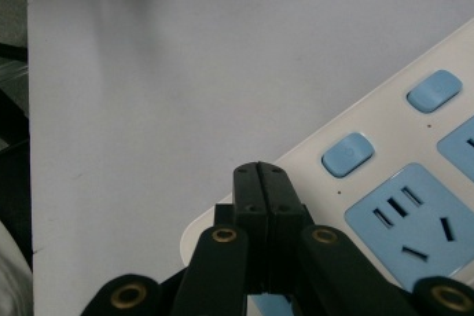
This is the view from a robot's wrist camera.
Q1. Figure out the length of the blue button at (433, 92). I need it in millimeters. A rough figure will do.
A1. 19 millimetres.

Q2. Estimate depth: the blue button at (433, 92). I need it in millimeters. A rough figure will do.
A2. 113 millimetres.

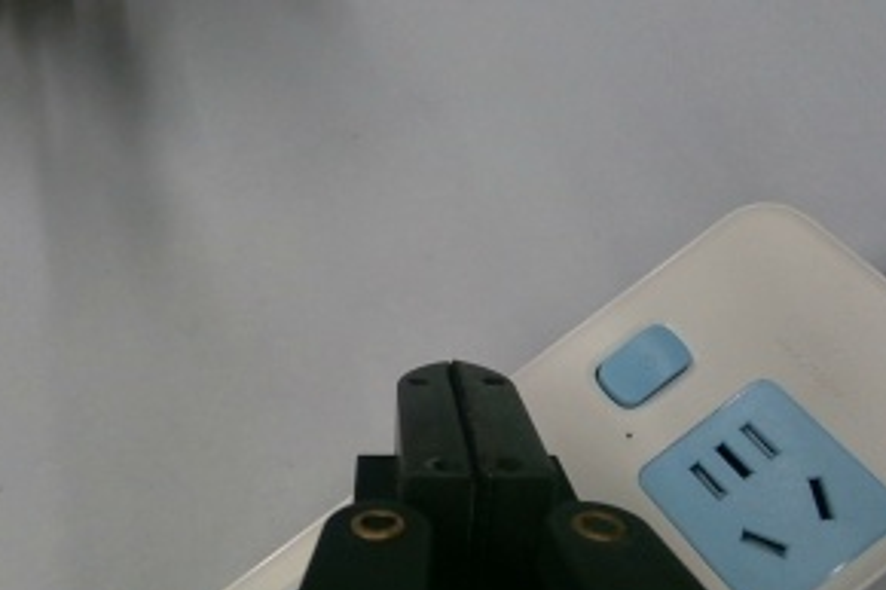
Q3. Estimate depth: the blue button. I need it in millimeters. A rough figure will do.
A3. 136 millimetres.

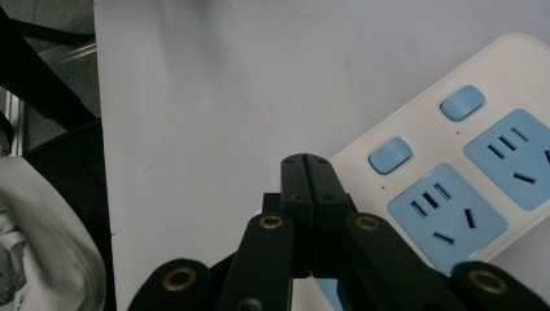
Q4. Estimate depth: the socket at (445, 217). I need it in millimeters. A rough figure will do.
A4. 115 millimetres.

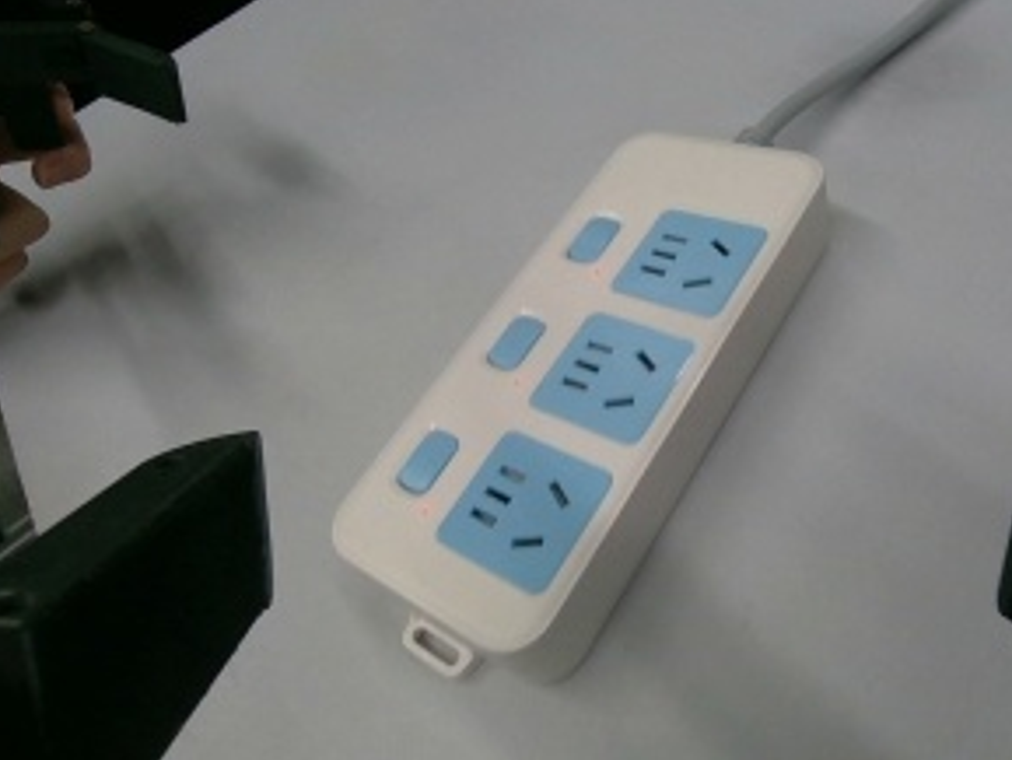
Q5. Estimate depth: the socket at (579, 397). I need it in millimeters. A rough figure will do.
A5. 197 millimetres.

